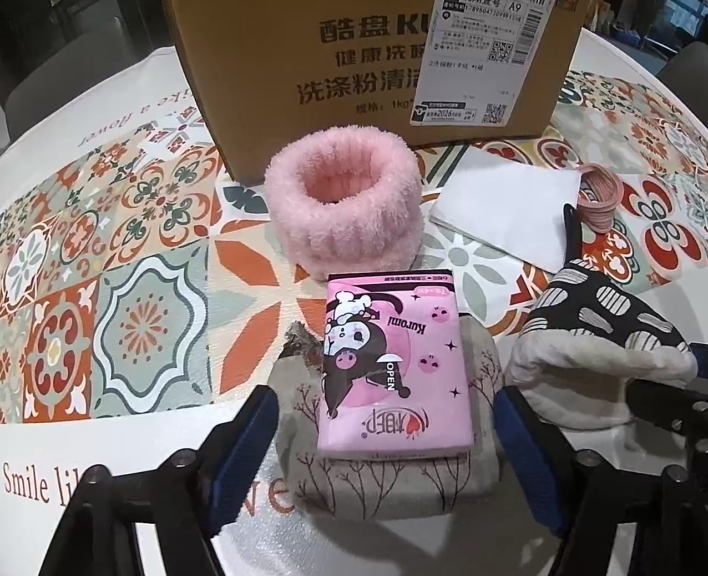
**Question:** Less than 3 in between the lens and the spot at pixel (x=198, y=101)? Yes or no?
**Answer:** no

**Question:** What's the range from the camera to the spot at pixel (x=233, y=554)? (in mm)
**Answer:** I'd estimate 111 mm.

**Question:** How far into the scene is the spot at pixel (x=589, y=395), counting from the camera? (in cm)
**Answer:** I'd estimate 10.8 cm.

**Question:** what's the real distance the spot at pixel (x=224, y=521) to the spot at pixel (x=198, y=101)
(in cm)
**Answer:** About 18.0 cm.

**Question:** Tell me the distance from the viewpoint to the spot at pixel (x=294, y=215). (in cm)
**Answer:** I'd estimate 13.1 cm.

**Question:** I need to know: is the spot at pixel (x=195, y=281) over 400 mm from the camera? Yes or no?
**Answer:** no

